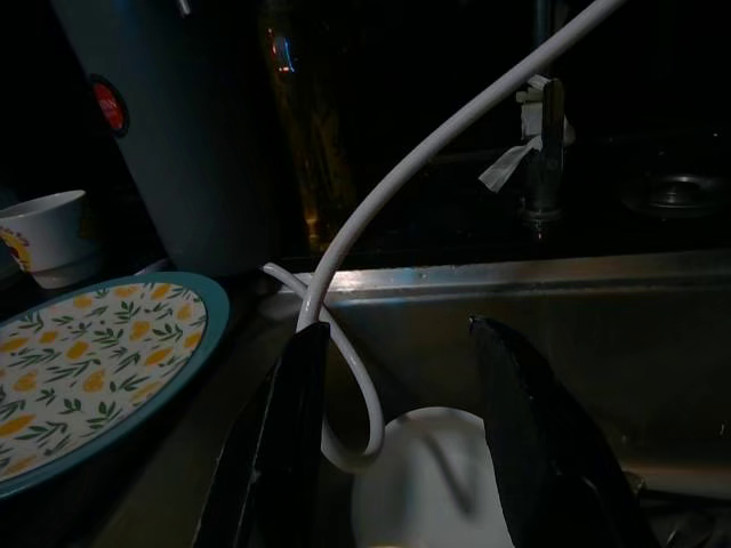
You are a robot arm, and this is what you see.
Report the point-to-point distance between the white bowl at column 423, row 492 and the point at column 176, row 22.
16.0 inches

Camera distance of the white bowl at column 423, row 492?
14.9 inches

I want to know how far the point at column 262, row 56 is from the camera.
14.3 inches

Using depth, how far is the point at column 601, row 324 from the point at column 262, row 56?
13.3 inches

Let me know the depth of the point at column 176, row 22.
12.5 inches

